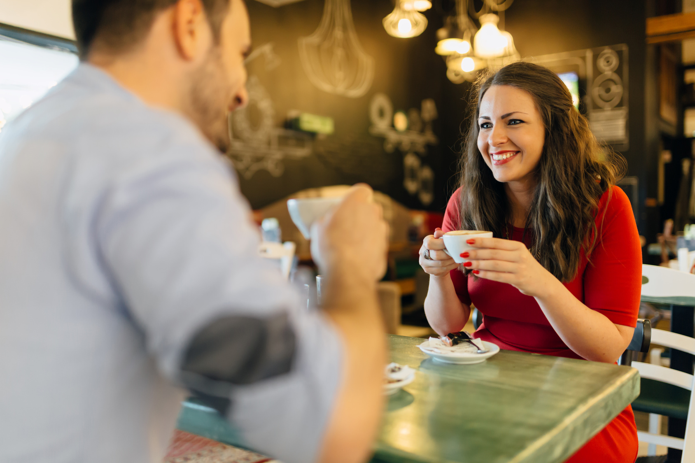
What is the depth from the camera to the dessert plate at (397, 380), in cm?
101.4
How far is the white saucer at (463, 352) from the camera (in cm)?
119.1
